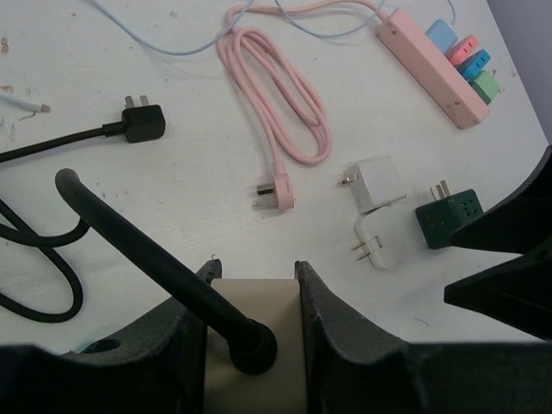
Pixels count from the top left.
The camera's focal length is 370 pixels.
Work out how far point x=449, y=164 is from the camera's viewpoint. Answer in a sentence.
Seen from the camera, point x=449, y=164 lies at a depth of 20.6 inches.
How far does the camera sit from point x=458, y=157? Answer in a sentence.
Along the camera's viewing axis, point x=458, y=157 is 21.2 inches out.
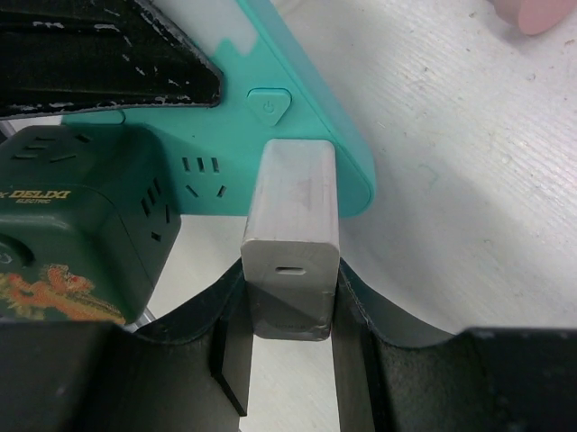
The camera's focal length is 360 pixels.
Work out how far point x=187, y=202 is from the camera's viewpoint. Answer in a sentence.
Seen from the camera, point x=187, y=202 lies at a depth of 6.3 inches.
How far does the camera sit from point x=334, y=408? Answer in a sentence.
Along the camera's viewing axis, point x=334, y=408 is 8.9 inches out.
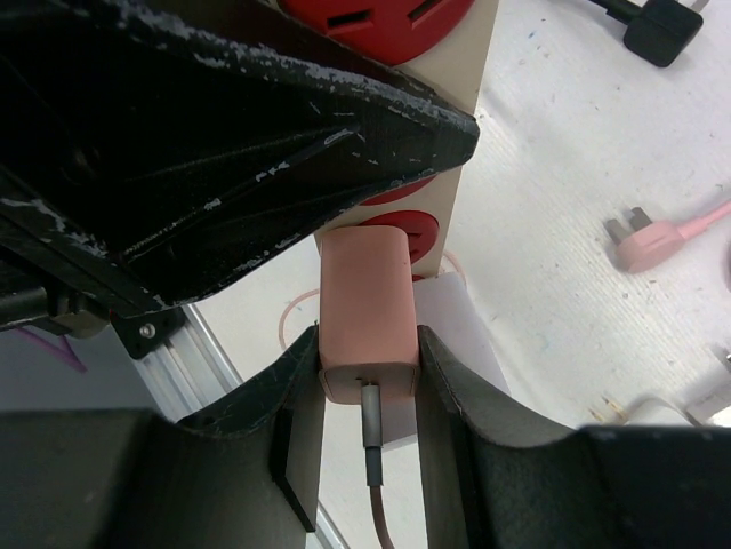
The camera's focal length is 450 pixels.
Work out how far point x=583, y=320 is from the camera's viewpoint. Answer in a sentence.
Seen from the camera, point x=583, y=320 lies at a depth of 12.2 inches.
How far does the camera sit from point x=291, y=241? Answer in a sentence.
Along the camera's viewing axis, point x=291, y=241 is 4.1 inches out.
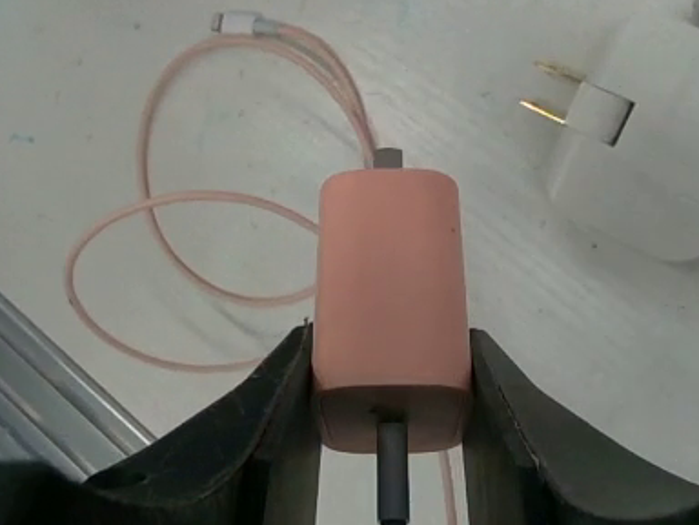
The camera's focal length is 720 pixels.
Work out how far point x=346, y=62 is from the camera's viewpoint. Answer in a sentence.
Seen from the camera, point x=346, y=62 lies at a depth of 10.2 inches.
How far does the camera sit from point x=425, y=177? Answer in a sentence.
Along the camera's viewing axis, point x=425, y=177 is 5.5 inches out.
